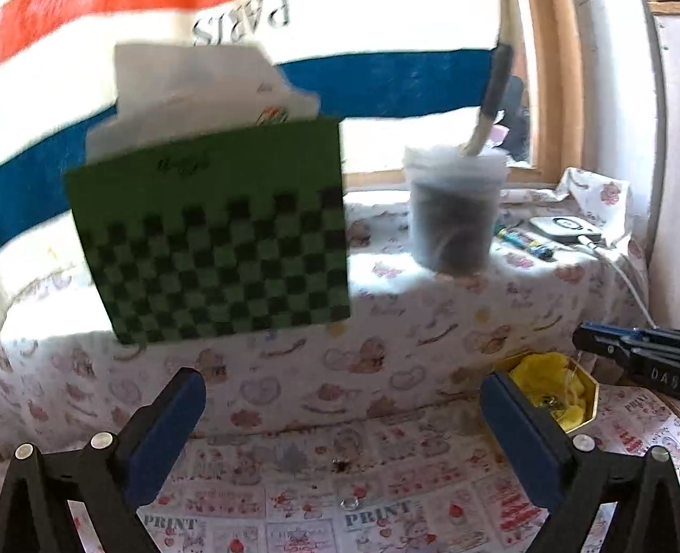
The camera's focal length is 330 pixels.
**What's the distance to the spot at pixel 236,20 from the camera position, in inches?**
approximately 8.6 in

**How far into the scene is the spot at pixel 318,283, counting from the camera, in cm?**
approximately 20.4 cm

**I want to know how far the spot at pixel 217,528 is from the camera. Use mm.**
approximately 191 mm

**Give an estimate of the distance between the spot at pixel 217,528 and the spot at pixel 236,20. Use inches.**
approximately 17.2 in

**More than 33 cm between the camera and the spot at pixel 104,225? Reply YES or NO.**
NO

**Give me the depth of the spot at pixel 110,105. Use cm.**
approximately 16.9 cm

